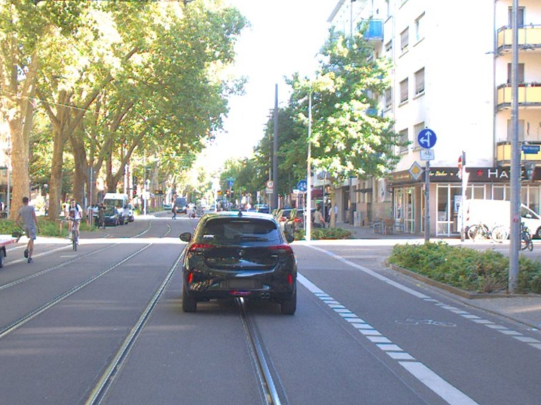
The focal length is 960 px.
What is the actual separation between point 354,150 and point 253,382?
129 ft

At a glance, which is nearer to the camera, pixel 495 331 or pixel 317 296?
pixel 495 331

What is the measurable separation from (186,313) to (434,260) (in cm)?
1109

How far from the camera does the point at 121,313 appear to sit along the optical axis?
45.1 ft

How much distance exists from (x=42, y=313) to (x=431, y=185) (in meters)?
37.2

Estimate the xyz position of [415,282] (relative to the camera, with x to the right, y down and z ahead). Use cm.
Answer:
(336, 178, 2246)

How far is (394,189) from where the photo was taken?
5815 centimetres

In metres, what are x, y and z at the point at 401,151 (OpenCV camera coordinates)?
(7.73, -2.89, 57.41)

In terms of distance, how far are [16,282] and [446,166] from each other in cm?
3289

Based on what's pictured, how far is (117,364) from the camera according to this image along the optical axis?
9.21 meters

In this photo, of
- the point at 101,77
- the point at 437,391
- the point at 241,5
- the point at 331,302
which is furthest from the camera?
the point at 241,5

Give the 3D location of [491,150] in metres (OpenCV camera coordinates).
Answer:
(11.25, -2.55, 49.40)

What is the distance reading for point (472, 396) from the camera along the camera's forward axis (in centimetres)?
830

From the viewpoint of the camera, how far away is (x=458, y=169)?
44.6 metres

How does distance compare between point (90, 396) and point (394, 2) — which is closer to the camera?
point (90, 396)

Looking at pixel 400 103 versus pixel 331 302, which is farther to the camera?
pixel 400 103

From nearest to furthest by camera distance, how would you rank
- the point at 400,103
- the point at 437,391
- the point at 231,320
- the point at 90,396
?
1. the point at 90,396
2. the point at 437,391
3. the point at 231,320
4. the point at 400,103

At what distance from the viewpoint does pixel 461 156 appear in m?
44.6

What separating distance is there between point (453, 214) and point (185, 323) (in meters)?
38.3

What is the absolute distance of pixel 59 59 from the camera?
4721 cm

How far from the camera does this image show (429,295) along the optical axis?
19.1 meters

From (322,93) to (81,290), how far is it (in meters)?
33.3

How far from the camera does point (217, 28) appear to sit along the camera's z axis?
5607cm
